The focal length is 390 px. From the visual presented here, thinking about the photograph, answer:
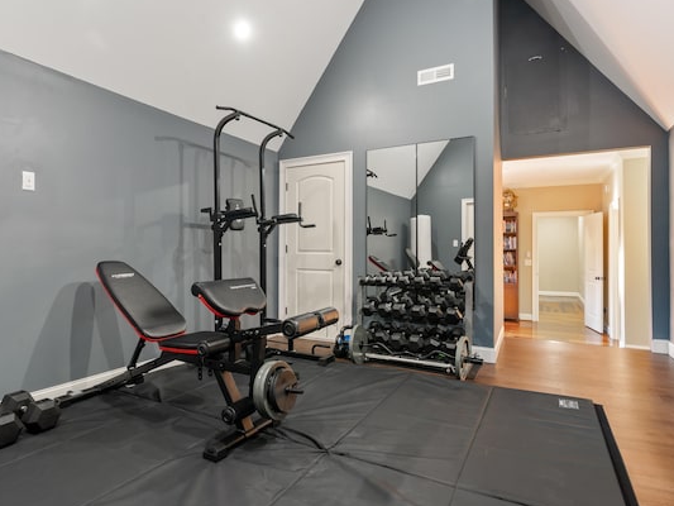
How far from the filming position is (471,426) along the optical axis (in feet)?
7.32

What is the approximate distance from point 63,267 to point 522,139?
4.90 metres

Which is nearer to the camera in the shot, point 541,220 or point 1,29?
point 1,29

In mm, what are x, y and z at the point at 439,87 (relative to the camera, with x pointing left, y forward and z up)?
(-1039, 4071, 1689)

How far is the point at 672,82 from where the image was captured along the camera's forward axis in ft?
11.5

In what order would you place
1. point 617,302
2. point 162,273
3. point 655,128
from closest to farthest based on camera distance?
point 162,273 < point 655,128 < point 617,302

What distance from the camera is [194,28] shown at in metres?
3.20

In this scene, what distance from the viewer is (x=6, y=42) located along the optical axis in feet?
7.59

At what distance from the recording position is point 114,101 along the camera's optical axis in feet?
9.87

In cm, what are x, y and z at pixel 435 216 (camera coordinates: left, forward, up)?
(-99, 403, 37)

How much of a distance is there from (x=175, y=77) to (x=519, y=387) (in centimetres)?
378

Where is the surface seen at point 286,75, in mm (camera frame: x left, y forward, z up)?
(566, 4295, 1960)

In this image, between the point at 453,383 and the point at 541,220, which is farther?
the point at 541,220

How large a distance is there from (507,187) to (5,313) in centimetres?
793

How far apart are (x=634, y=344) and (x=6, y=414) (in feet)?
20.8

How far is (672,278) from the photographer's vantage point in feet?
13.8

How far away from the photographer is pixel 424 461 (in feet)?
6.07

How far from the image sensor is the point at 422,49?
13.7 ft

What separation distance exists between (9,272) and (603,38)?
208 inches

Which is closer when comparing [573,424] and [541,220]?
[573,424]

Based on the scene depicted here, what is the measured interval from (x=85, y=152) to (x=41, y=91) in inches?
17.9

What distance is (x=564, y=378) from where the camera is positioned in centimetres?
335

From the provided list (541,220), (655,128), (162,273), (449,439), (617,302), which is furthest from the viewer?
(541,220)
